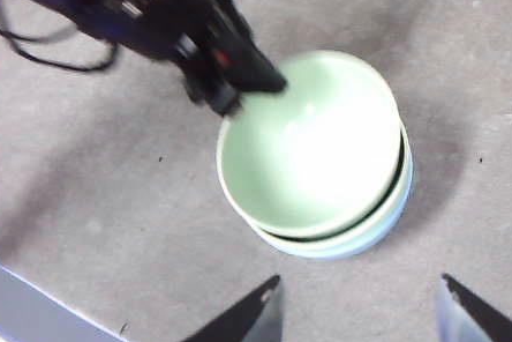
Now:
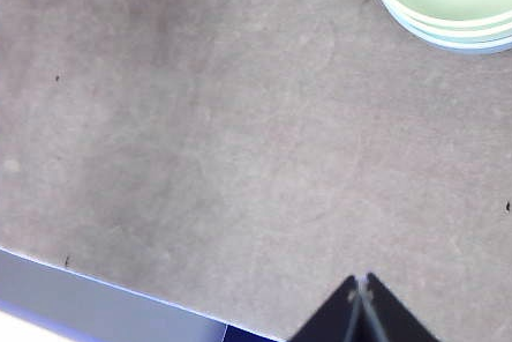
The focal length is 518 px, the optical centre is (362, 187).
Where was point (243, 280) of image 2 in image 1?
out of view
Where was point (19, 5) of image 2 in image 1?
[142, 91]
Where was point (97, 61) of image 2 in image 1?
[202, 152]
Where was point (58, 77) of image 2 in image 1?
[161, 159]
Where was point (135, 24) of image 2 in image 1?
hidden
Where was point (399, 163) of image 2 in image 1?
hidden
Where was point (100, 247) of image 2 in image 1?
[160, 321]
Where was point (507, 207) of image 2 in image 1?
out of view
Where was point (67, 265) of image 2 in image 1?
[122, 332]
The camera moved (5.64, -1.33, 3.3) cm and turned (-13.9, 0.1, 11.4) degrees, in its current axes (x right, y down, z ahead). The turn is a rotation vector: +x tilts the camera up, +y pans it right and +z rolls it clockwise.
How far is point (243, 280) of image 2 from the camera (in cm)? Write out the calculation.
In image 1: out of view, so can't triangulate
Estimated depth ≈ 38.8 cm
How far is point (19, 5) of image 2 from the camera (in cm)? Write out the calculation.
In image 1: (142, 91)
Lens distortion: small
Without the rotation = (142, 91) rotated by (13.9, -0.1, -11.4) degrees = (97, 4)
Shift in x = 97 − 19 = 78 px
Pixels from centre = 97 − 362 = -265 px
Depth = (focal length × move right − pixels from centre × move ahead) / shift = (518 × 5.64 − (-265) × 3.3) / 78 = (2921.52 − (-874.5)) / 78 = 3796.02 / 78 = 48.7 cm
